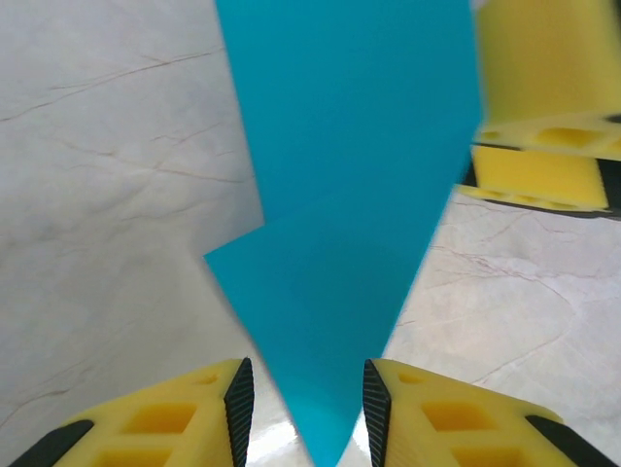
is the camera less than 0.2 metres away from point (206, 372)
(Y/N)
Y
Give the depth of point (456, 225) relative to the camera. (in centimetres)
18.8 centimetres
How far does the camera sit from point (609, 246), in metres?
0.239 metres
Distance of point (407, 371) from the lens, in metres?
0.081 metres
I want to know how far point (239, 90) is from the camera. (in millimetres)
148 millimetres
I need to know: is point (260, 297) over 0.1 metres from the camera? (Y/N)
Y
